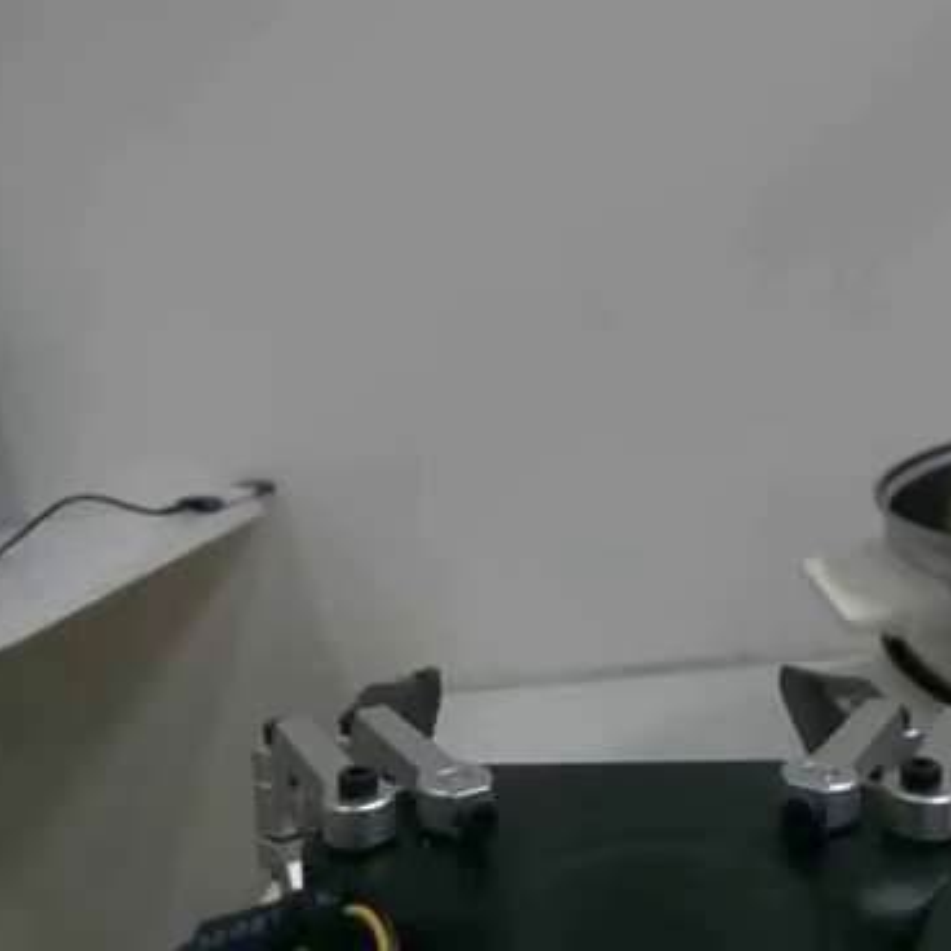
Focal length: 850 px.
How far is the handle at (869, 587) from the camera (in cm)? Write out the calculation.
True span ≈ 5.5 cm
Opposite edges: (815, 587), (947, 587)
Span in pixels = 947 − 815 = 132 px
Depth = focal length × true span / span in pixels = 850 × 5.5 / 132 = 35.4 cm
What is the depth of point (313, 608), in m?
0.782
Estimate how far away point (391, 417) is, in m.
0.738
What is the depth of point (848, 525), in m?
0.714
